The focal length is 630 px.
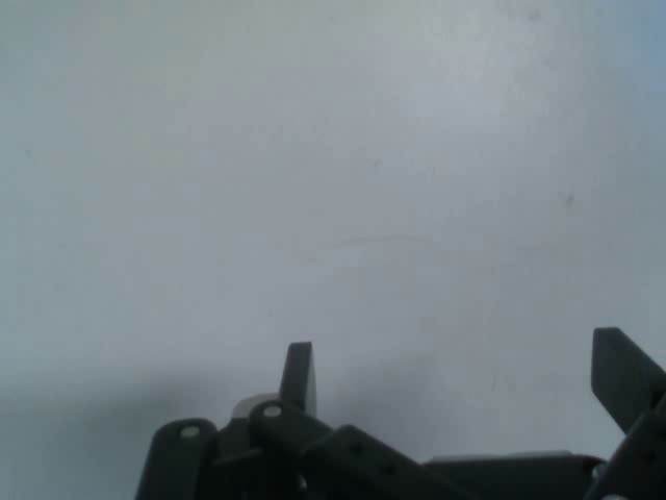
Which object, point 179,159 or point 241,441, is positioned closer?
point 241,441

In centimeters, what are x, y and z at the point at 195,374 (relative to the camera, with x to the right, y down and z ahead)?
(-6.1, 5.6, 28.0)

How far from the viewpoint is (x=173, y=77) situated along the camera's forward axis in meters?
0.267

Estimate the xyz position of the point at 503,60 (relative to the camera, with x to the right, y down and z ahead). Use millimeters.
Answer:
(75, -84, 281)

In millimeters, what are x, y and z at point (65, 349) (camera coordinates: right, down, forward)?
(-116, 43, 273)

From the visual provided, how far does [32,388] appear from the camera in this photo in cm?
27.3

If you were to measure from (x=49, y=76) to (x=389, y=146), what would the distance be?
14.5 cm

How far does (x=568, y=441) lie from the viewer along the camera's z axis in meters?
0.301

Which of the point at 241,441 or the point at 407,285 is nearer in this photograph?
the point at 241,441

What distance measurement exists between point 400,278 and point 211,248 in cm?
8.5

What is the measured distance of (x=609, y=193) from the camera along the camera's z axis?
292 millimetres

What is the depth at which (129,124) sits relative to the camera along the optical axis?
10.52 inches

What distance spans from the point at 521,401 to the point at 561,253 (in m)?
0.072

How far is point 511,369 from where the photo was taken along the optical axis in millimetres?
295

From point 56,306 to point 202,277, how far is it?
62 millimetres

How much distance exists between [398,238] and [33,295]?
0.521ft

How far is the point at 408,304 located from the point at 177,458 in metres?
0.186

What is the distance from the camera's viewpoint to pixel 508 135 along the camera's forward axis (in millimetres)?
284

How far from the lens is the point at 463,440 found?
296 millimetres

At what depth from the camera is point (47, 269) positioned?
0.269 meters
